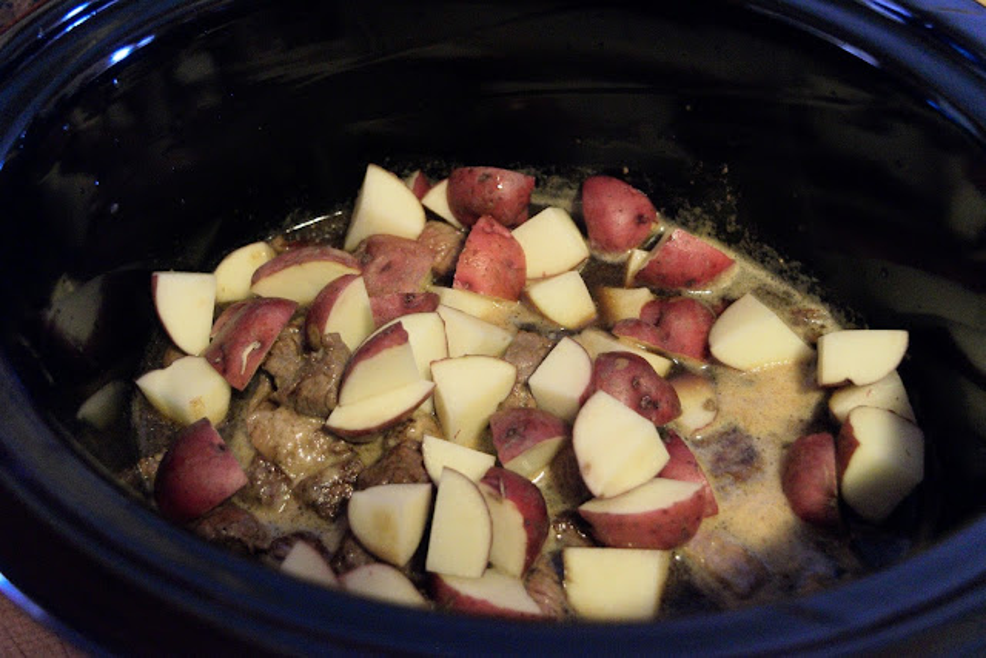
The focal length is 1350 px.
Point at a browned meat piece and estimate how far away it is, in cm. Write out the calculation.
Location: (295, 441)
Endpoints: (247, 421), (345, 458)
Span in pixels = √((345 − 247)² + (458 − 421)²) = 105 px
True span ≈ 3.8 cm
Depth = focal length × true span / span in pixels = 1350 × 3.8 / 105 = 48.9 cm
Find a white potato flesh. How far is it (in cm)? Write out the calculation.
Location: (880, 461)
Endpoints: (874, 521), (886, 410)
Span in pixels = √((886 − 874)² + (521 − 410)²) = 112 px
True span ≈ 3.9 cm
Depth = focal length × true span / span in pixels = 1350 × 3.9 / 112 = 47.0 cm
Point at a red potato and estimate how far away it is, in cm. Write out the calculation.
Location: (647, 515)
Endpoints: (589, 523), (704, 506)
Span in pixels = √((704 − 589)² + (523 − 506)²) = 116 px
True span ≈ 3.9 cm
Depth = focal length × true span / span in pixels = 1350 × 3.9 / 116 = 45.4 cm
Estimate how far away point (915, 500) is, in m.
0.478
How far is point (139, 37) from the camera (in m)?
0.482
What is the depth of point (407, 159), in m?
0.578
